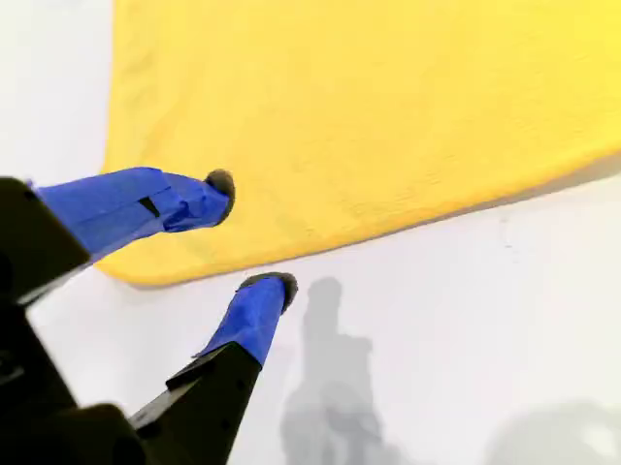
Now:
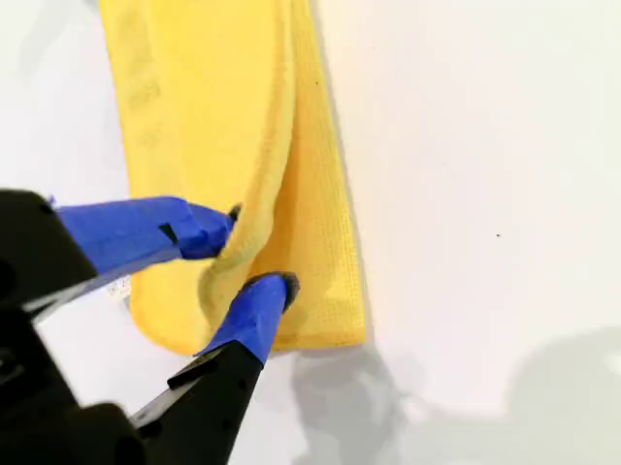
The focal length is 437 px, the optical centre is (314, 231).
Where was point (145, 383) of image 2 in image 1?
[76, 300]
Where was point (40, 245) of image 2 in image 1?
on the gripper
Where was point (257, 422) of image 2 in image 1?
[172, 320]
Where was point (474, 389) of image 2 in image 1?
[343, 268]
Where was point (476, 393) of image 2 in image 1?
[344, 271]
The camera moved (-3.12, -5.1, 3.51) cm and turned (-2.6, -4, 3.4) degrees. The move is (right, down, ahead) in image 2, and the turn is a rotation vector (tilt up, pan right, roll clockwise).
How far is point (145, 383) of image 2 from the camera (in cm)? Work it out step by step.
Match in image 1: (76, 300)
Lens distortion: small
Corrected for the turn = (76, 300) rotated by (2.6, 4, -3.4) degrees = (119, 290)
Parallax in y = 290 − 383 = -93 px
Pixels from centre = 290 − 231 = 59 px
Depth = (focal length × move down − pixels from centre × move ahead) ÷ parallax = (437 × (-5.1) − 59 × 3.51) ÷ (-93) = (-2228.7 − 207.09) ÷ (-93) = -2435.79 ÷ (-93) = 26.2 cm
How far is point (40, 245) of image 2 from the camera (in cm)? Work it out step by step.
Match in image 1: it moves with the camera, so can't triangulate
Estimated depth ≈ 6.9 cm
